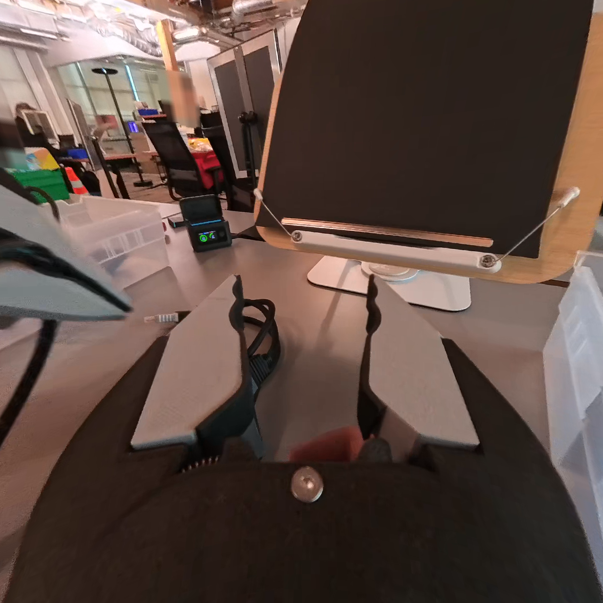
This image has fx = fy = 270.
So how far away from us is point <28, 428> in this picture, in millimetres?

around 220 millimetres

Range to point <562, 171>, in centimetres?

around 22.5 centimetres

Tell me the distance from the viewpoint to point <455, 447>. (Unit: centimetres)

around 6.0 centimetres

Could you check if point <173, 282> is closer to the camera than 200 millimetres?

nope

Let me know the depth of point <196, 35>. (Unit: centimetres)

around 502.5 centimetres

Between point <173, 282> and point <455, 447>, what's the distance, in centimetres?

around 43.6 centimetres

